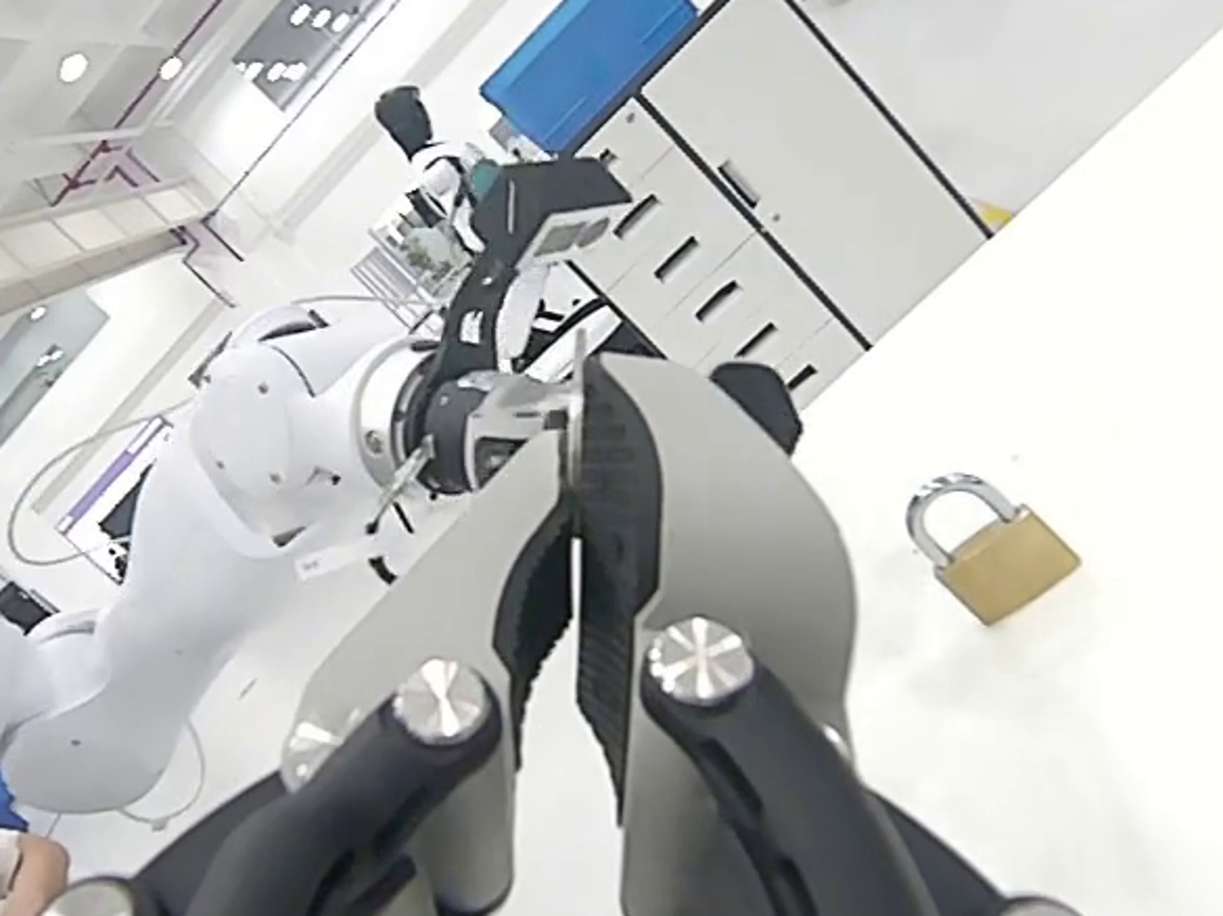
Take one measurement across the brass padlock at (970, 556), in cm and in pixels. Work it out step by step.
Actual span ≈ 4.0 cm
Edges: (943, 584), (1020, 507)
Span in pixels = √((1020 − 943)² + (584 − 507)²) = 109 px
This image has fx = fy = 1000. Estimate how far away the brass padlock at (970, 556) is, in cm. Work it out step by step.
Depth = focal length × actual span / span in pixels = 1000 × 4.0 / 109 = 36.7 cm
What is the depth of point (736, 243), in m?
1.894
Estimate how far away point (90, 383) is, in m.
5.784
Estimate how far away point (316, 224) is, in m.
5.897
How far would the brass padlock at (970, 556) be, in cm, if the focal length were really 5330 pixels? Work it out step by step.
Depth = focal length × actual span / span in pixels = 5330 × 4.0 / 109 = 195.6 cm
